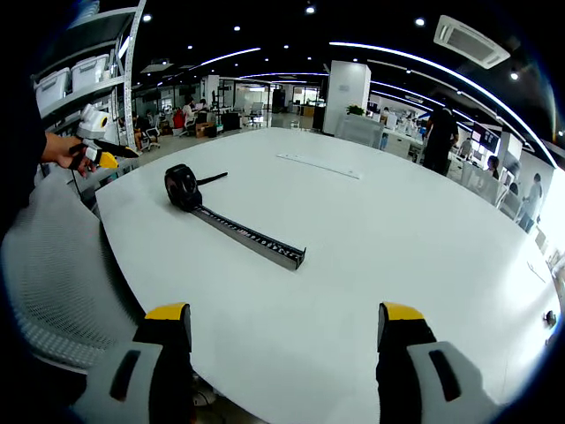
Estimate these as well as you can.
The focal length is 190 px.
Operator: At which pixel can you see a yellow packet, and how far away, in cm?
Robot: Yellow packet not visible.
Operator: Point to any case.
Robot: x=180, y=187
